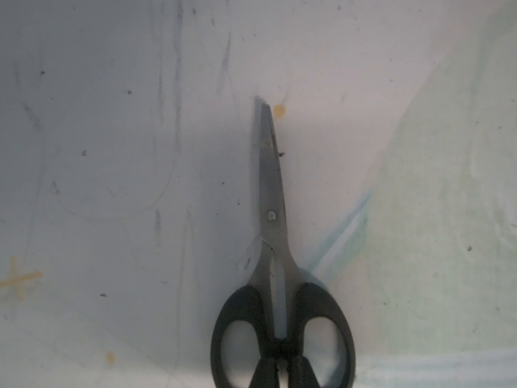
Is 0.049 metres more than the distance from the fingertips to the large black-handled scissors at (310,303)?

Yep.

